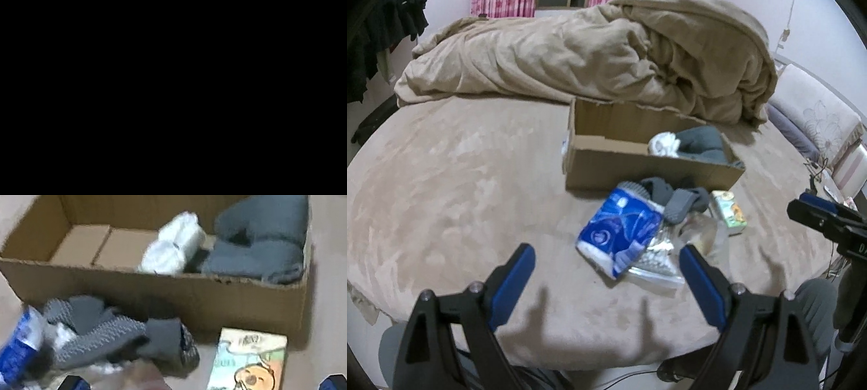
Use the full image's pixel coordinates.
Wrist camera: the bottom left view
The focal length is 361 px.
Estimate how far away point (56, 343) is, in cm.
25.2
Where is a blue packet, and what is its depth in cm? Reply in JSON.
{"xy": [9, 361], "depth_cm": 22.0}
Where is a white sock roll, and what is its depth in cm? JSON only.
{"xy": [172, 250], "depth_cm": 29.2}
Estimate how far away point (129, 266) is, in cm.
33.3
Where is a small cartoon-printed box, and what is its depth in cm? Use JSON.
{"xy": [248, 379], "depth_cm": 21.9}
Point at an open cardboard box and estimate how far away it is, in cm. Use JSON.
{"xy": [151, 285], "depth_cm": 24.1}
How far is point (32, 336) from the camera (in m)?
0.228
